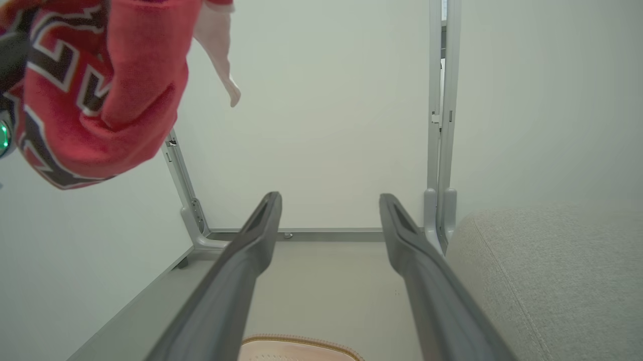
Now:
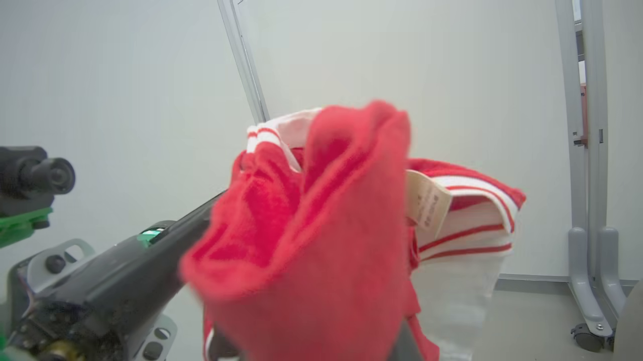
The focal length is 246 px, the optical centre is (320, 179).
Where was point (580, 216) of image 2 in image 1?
[433, 180]
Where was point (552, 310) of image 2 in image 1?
hidden
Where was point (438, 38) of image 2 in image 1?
[335, 13]
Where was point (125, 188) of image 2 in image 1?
out of view
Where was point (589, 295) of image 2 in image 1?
[435, 239]
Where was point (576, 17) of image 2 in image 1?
[443, 17]
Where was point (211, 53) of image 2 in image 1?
out of view
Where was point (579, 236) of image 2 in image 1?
[431, 195]
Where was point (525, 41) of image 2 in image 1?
[404, 29]
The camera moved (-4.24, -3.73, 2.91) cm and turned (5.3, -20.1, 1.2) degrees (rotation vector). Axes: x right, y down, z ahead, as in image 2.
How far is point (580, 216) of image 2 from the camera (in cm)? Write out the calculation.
Match in image 1: (433, 180)
Lens distortion: too large to triangulate
Estimated depth ≈ 62.8 cm
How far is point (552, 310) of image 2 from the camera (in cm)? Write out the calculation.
Match in image 1: hidden, so can't triangulate
Estimated depth ≈ 67.0 cm
